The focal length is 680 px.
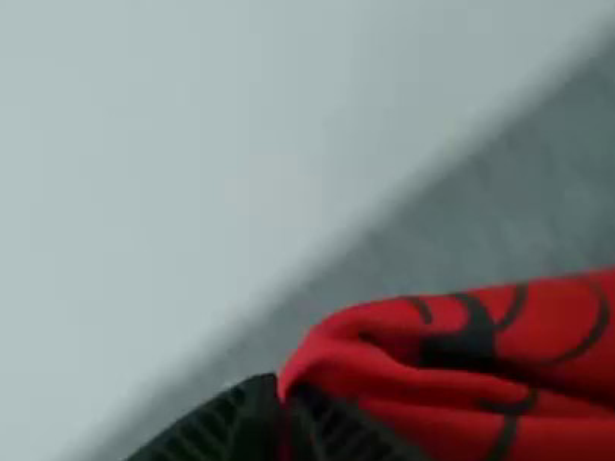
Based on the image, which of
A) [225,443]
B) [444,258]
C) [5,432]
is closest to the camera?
[225,443]

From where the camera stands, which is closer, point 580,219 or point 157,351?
point 580,219

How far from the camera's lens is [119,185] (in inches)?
16.39

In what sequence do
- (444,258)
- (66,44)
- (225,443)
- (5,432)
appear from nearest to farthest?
(225,443), (66,44), (444,258), (5,432)

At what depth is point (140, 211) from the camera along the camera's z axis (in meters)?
0.431

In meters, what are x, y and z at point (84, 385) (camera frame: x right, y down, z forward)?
(-0.159, 0.111, 0.485)

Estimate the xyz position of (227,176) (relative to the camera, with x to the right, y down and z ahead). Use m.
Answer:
(-0.052, -0.034, 0.443)

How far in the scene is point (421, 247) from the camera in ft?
1.401

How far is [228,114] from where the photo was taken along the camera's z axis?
422mm

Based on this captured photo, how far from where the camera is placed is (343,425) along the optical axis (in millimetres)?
116

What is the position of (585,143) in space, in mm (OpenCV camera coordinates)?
(166, -52, 413)

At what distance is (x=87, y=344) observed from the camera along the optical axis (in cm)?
46.8

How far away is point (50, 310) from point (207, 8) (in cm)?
21.2

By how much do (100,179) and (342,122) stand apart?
0.160 metres

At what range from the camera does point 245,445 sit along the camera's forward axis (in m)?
0.117

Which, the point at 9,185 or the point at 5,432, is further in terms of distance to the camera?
the point at 5,432

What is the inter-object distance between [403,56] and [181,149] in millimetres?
155

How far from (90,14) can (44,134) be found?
70mm

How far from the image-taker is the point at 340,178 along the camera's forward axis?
0.485 meters

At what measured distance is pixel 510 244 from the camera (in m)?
0.395

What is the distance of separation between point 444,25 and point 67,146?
24.5 centimetres

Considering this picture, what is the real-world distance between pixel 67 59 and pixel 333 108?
166 millimetres
